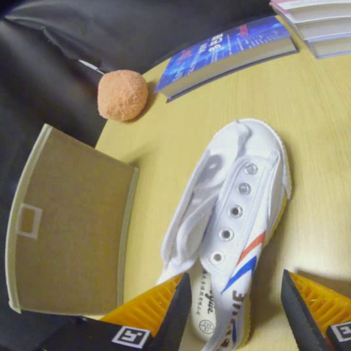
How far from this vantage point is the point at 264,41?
9.77 inches

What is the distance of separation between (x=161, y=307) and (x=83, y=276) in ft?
0.680

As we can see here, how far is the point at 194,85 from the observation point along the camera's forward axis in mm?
359

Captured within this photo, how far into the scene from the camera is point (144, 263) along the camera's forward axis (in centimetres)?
26.4

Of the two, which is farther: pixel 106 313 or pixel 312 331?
pixel 106 313

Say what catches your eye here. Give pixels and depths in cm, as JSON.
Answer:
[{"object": "orange fuzzy ball", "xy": [122, 96], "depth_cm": 41.8}, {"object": "blue book", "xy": [230, 52], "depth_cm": 28.5}, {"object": "brown storage box", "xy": [69, 226], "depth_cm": 25.7}, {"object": "pale wooden table", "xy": [348, 166], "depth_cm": 14.3}]

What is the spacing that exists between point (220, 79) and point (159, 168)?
195 mm

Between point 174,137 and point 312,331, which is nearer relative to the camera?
point 312,331

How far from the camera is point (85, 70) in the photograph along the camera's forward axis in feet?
2.411

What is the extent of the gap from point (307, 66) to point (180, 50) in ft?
1.878

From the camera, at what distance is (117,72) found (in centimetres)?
46.5

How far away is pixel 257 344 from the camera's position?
12.5cm

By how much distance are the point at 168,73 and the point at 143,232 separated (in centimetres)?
34.3

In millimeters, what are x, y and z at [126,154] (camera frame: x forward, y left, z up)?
(433, 102, 50)

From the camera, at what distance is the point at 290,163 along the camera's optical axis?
0.609 ft

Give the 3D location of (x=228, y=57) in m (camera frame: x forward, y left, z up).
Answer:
(0.286, -0.066, 0.216)

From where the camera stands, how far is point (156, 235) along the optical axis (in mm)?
267

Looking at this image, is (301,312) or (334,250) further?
(334,250)
